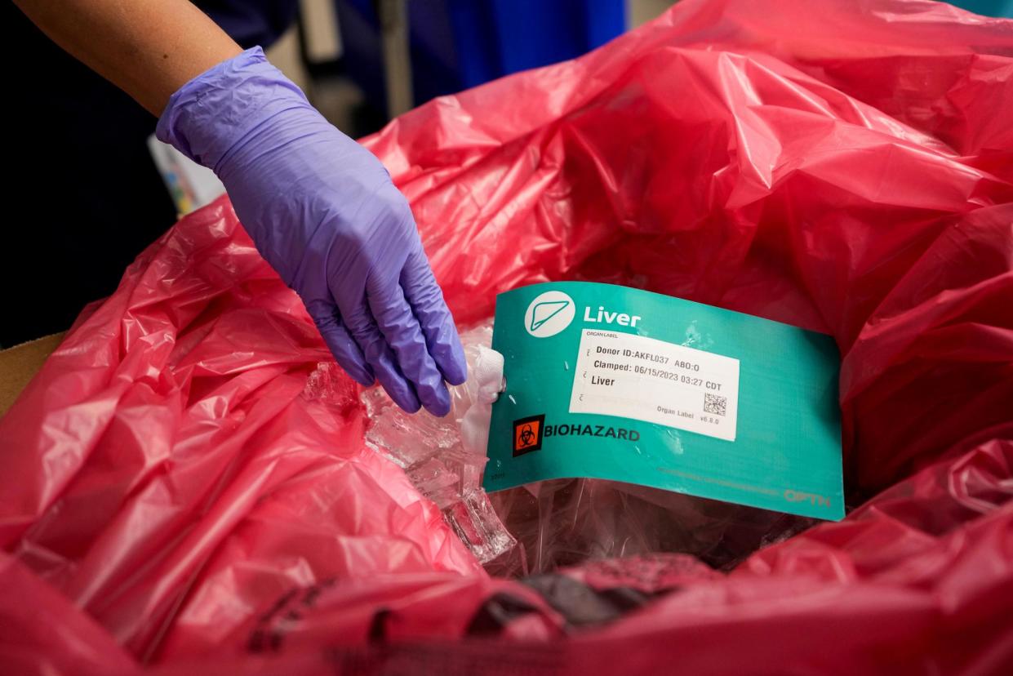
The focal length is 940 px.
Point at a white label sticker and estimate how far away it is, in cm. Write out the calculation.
Position in the image: (656, 383)
Edges: (577, 365), (738, 402)
Apparent span = √((738 - 577)² + (402 - 365)²) = 165 px
Actual span ≈ 8.4 cm
Depth = focal length · actual span / apparent span = 940 · 8.4 / 165 = 47.9 cm
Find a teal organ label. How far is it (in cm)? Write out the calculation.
Position in the image: (664, 398)
Edges: (505, 367), (840, 433)
Apparent span = √((840 - 505)² + (433 - 367)²) = 341 px
Actual span ≈ 17.5 cm
Depth = focal length · actual span / apparent span = 940 · 17.5 / 341 = 48.2 cm
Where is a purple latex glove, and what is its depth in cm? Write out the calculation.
Position in the image: (324, 227)
Edges: (209, 72), (449, 410)
Apparent span = √((449 - 209)² + (410 - 72)²) = 415 px
Actual span ≈ 21.3 cm
Depth = focal length · actual span / apparent span = 940 · 21.3 / 415 = 48.2 cm
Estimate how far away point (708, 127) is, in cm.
53.8
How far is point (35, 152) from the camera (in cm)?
66.2
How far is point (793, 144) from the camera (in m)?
0.51
